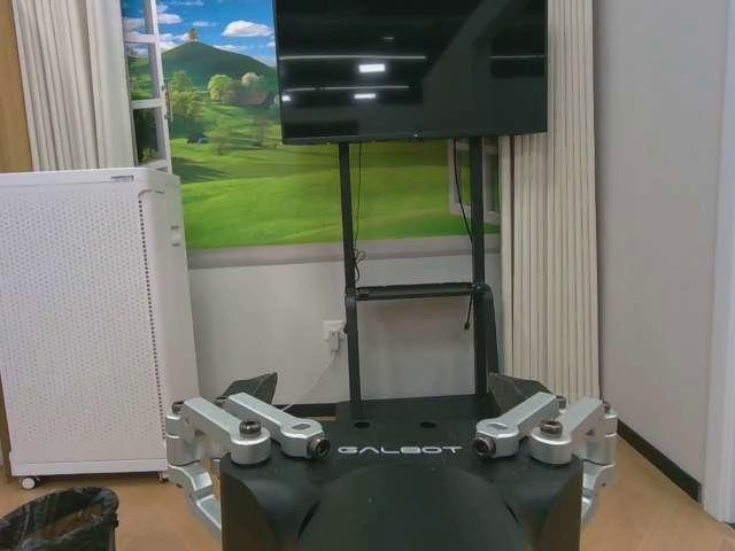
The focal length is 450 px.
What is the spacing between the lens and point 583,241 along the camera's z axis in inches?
69.07

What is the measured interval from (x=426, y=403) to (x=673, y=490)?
0.873 metres

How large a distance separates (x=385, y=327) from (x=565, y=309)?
2.424ft

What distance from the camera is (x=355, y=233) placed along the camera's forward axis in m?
1.923

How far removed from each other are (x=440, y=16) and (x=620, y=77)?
67.4 cm

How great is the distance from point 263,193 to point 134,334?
779 millimetres

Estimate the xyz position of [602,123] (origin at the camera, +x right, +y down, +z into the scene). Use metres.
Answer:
(0.920, -0.596, 1.711)

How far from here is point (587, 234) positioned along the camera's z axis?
5.744 ft

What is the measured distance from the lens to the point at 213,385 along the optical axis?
79.74 inches

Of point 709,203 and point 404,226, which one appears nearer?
point 709,203

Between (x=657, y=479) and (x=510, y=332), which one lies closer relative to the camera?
(x=657, y=479)

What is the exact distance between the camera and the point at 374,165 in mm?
1883

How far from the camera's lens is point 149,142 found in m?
1.892

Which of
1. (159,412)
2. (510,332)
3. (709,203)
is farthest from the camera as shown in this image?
(510,332)

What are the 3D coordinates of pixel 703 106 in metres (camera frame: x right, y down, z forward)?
(0.932, -0.472, 1.220)

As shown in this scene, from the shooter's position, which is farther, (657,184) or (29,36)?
(29,36)

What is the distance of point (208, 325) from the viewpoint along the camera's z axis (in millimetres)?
1989

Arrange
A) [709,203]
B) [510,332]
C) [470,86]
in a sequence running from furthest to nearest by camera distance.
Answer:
[510,332], [470,86], [709,203]

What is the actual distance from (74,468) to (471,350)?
5.126ft

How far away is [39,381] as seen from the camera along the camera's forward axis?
4.846 ft

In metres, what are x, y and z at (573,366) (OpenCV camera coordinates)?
(0.856, 0.357, 1.813)

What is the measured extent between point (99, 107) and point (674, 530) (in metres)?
2.364

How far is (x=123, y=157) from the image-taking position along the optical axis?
5.861 feet
